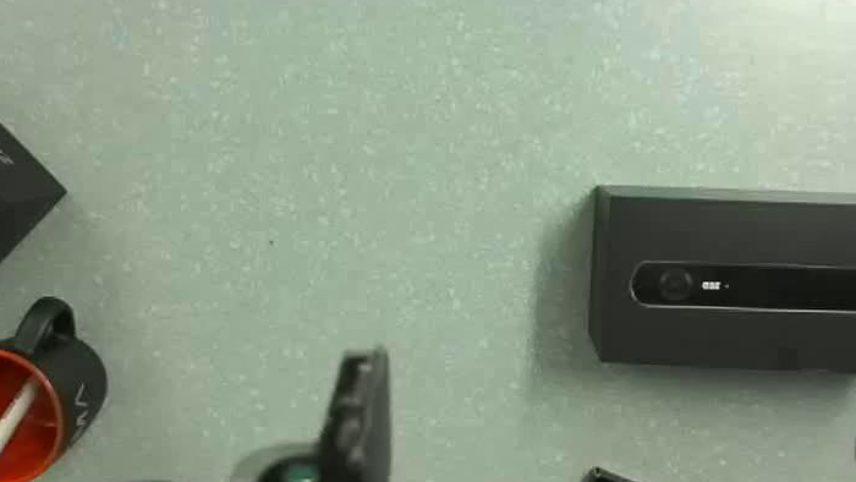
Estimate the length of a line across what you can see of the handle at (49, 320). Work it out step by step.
Physical size ≈ 4.2 cm
Opposite edges: (14, 336), (72, 310)
Apparent size = √((72 − 14)² + (336 − 310)²) = 64 px
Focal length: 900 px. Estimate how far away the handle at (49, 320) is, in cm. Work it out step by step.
Distance = focal length × physical size ÷ apparent size = 900 × 4.2 ÷ 64 = 59.1 cm
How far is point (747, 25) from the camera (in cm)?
56.9
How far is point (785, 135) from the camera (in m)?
0.579
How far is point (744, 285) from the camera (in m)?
0.519
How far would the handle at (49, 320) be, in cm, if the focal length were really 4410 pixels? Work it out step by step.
Distance = focal length × physical size ÷ apparent size = 4410 × 4.2 ÷ 64 = 289.4 cm
